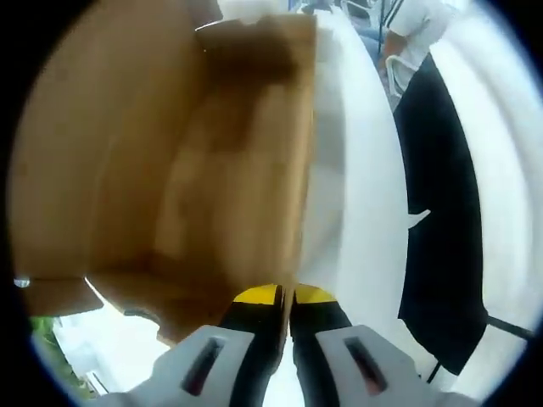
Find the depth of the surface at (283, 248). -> Approx. 14.9 centimetres
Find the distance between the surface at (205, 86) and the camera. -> Approx. 19.1 centimetres
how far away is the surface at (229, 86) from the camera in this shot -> Approx. 19.2 centimetres
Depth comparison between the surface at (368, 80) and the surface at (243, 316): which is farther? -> The surface at (368, 80)
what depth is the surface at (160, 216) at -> Approx. 16.2 centimetres
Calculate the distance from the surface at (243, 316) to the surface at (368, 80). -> Approx. 29.0 centimetres
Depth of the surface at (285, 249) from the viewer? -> Approx. 14.9 centimetres
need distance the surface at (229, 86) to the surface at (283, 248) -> Approx. 21.1 centimetres
